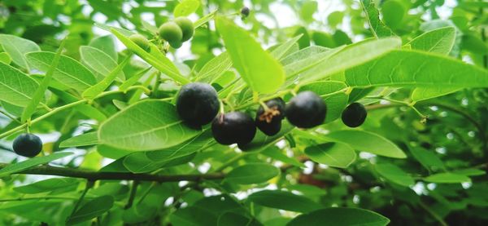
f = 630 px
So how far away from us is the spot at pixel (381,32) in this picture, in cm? 15.6 cm
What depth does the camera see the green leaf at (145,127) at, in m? 0.121 m
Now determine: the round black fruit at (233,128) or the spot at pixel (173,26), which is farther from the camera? The spot at pixel (173,26)
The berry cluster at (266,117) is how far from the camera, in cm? 12.6 cm
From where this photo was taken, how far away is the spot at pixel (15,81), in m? 0.155 m
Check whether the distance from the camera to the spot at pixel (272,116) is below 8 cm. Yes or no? No
